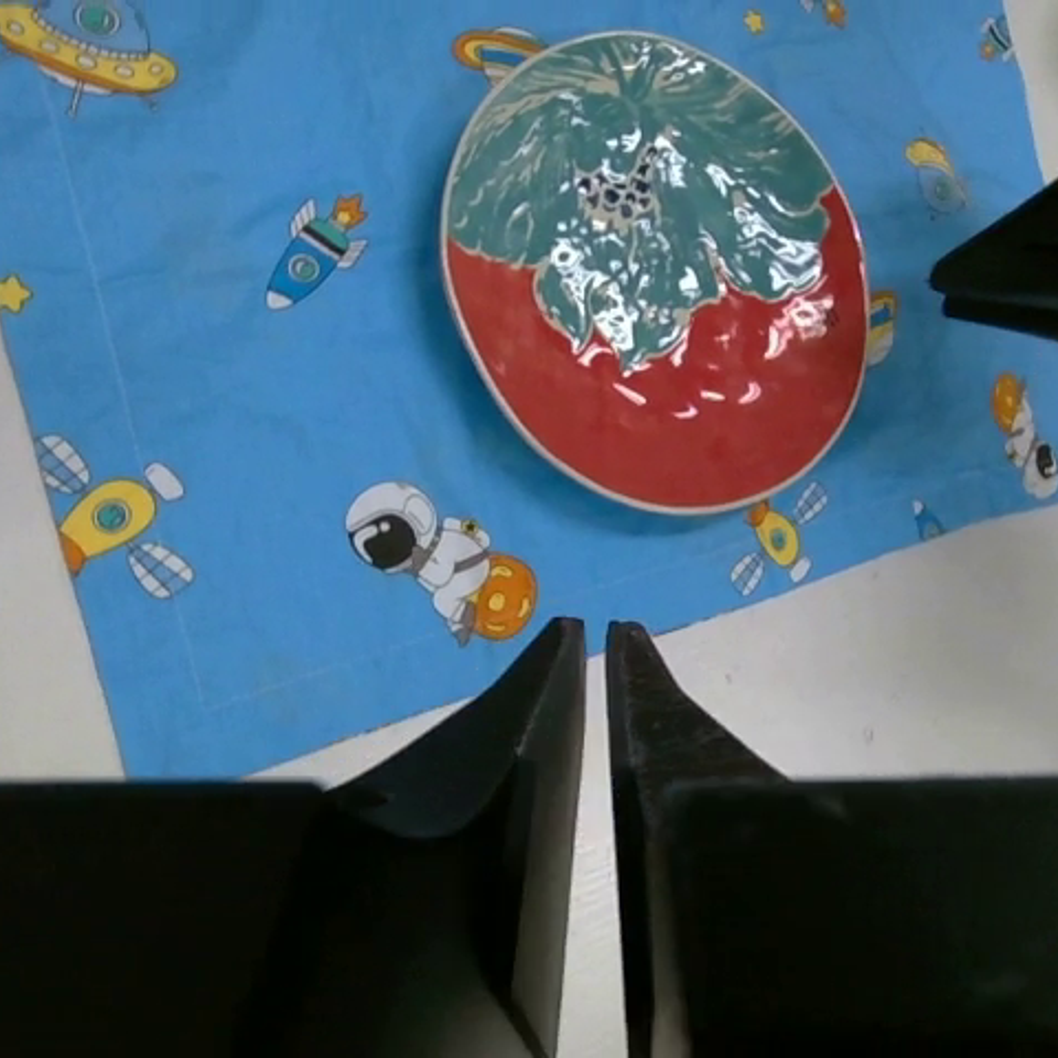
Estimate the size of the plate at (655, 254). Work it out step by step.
Real size ≈ 21.2 cm
Opposite edges: (546, 52), (768, 496)
Size in the image = √((768 − 546)² + (496 − 52)²) = 496 px
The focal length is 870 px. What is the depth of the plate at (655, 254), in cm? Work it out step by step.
Depth = focal length × real size / size in the image = 870 × 21.2 / 496 = 37.2 cm
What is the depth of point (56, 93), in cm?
29.8
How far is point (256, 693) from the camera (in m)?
0.317
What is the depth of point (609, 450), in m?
0.367
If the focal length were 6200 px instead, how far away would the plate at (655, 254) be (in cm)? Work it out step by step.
Depth = focal length × real size / size in the image = 6200 × 21.2 / 496 = 265.0 cm
